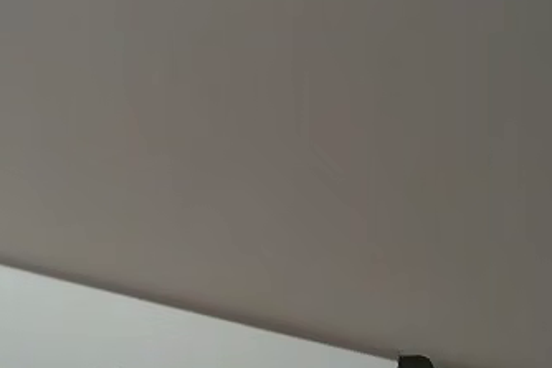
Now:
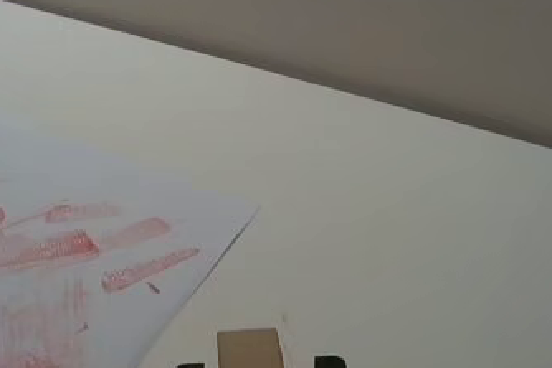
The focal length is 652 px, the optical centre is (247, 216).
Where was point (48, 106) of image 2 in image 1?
[50, 367]
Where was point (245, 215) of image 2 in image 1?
out of view
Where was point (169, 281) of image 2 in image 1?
out of view
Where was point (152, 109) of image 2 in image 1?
[136, 365]
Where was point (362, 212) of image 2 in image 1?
out of view
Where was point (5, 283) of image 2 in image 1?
out of view
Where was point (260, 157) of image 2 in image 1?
out of view
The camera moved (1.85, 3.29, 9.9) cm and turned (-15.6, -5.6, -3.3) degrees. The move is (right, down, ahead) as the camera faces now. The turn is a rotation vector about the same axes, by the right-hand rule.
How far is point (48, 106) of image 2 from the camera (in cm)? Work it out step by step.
Match in image 1: (50, 367)
Lens distortion: small
Without the rotation = (50, 367) rotated by (15.6, 5.6, 3.3) degrees = (119, 176)
Disparity in x = 119 - 48 = 71 px
Pixels from centre = 119 - 247 = -128 px
Depth = (focal length · move right - pixels from centre · move ahead) / disparity = (652 · 1.85 - (-128) · 9.9) / 71 = (1206.2 - (-1267.2)) / 71 = 2473.4 / 71 = 34.8 cm
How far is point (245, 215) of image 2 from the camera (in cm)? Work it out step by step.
Match in image 1: out of view, so can't triangulate
Depth ≈ 29.1 cm
